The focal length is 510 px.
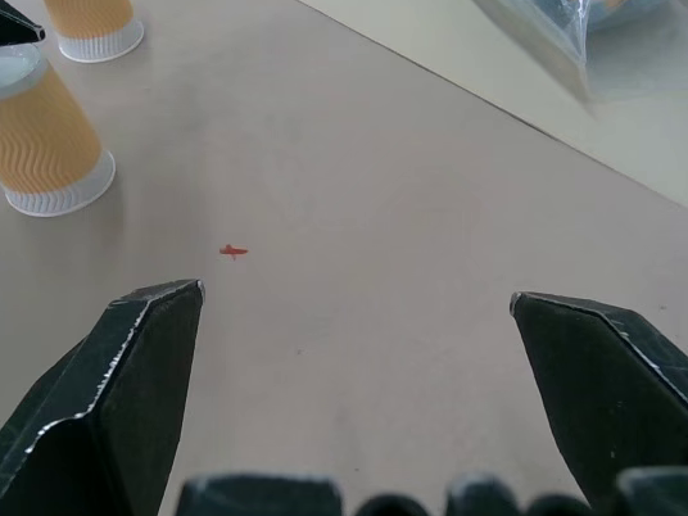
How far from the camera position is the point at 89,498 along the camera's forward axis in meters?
0.059

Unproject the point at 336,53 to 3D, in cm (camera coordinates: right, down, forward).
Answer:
(-0.6, -17.1, 42.9)

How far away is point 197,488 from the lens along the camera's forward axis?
4.9 cm

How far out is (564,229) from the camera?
31.5 centimetres

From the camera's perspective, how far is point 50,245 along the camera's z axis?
30.3 cm

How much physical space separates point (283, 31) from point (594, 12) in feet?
0.816

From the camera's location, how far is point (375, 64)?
0.419m

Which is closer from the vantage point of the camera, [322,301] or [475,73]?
[322,301]

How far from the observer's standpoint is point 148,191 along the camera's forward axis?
33.1cm

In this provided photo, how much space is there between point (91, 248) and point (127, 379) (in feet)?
0.889

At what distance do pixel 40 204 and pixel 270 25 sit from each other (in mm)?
257

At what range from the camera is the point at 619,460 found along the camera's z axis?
0.071 m

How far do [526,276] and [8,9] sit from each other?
1.023ft

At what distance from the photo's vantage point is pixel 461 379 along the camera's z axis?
0.839ft

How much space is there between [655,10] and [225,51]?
1.221ft

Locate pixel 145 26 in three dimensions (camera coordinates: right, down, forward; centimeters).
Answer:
(-17.7, -20.7, 45.2)

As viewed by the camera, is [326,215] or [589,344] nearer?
[589,344]

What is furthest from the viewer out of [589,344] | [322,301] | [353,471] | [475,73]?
[475,73]

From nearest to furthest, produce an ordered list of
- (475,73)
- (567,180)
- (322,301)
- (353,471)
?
(353,471), (322,301), (567,180), (475,73)

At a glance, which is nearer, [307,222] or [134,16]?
[307,222]

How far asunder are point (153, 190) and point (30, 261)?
0.085 meters

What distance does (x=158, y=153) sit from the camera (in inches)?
13.90

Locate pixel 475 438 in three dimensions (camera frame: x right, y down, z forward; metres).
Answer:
(0.062, 0.084, 0.238)
